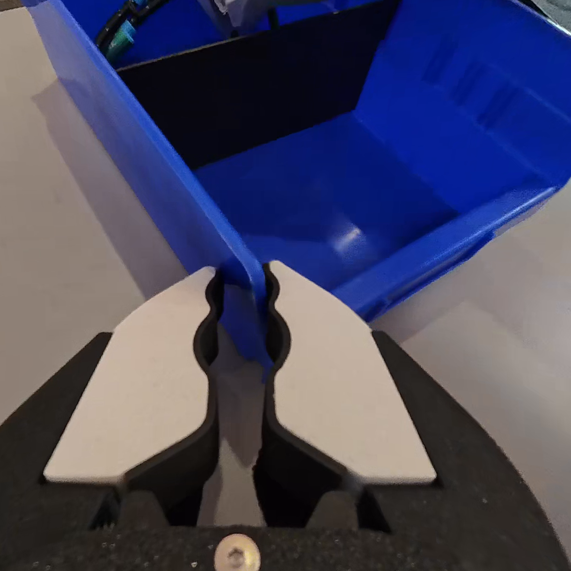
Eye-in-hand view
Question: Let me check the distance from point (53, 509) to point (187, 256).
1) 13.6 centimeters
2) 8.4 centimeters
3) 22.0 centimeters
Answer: 1

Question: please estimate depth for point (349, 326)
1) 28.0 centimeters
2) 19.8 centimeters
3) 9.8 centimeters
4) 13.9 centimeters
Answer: 3

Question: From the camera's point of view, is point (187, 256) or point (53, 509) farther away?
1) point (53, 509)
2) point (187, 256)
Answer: 2

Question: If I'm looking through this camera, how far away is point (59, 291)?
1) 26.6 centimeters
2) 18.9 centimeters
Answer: 2

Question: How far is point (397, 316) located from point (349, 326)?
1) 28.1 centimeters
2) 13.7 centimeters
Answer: 2

